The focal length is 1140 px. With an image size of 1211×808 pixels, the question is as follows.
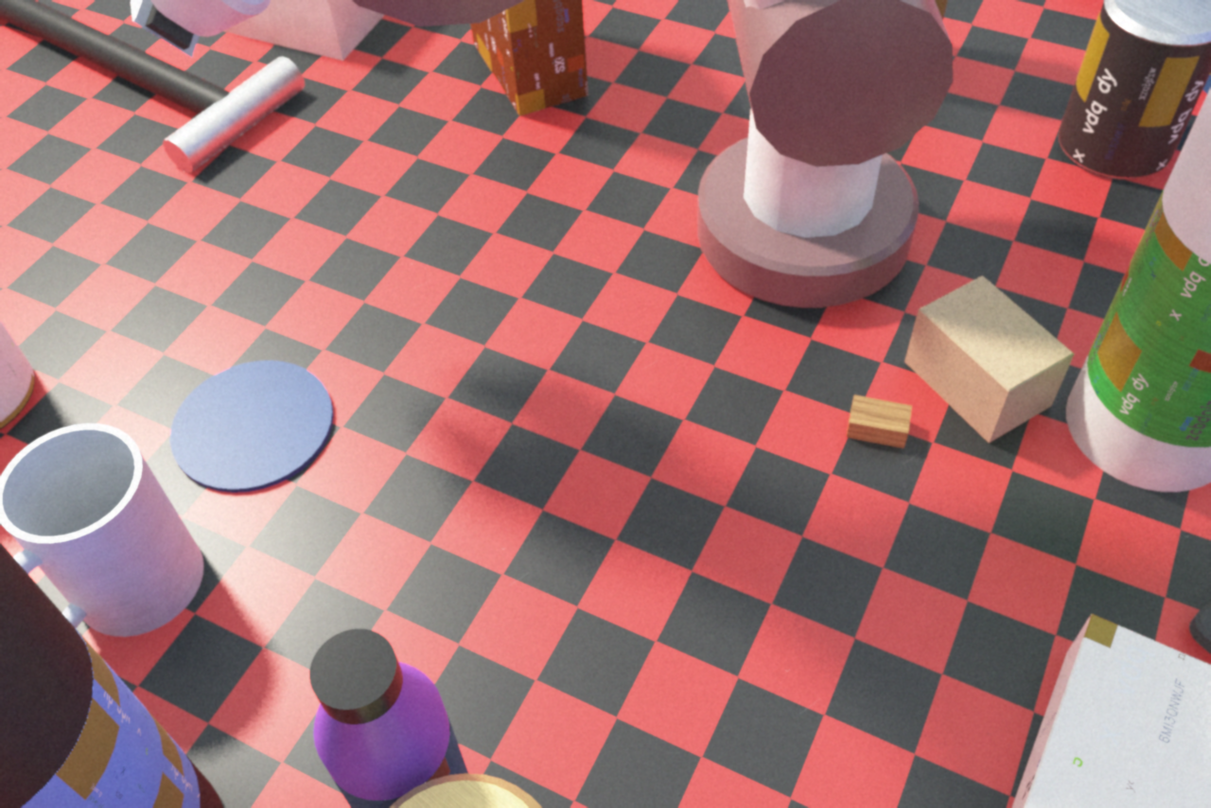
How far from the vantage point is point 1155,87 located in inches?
27.30

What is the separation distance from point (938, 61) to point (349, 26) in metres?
0.478

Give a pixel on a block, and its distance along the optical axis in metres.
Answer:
(879,421), 0.623 metres

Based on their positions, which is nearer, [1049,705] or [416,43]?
[1049,705]

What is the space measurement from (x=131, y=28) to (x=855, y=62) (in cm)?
61.5

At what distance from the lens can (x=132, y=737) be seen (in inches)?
16.47

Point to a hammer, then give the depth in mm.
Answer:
(167, 81), 821 mm

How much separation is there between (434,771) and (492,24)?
21.53 inches

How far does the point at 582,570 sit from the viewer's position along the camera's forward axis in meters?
0.588

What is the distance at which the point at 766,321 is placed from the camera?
0.689 metres

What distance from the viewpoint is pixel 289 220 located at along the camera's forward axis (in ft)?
2.491

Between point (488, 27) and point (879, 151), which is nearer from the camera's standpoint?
point (879, 151)

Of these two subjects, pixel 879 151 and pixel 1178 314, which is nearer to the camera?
pixel 1178 314

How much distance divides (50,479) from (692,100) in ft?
1.631

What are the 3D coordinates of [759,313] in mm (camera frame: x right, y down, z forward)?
(93, -55, 693)

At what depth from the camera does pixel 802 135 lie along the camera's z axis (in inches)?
23.64

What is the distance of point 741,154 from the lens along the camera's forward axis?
0.731 metres

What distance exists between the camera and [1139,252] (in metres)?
0.542

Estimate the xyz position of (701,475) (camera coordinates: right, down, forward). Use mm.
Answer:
(52, 39, 622)
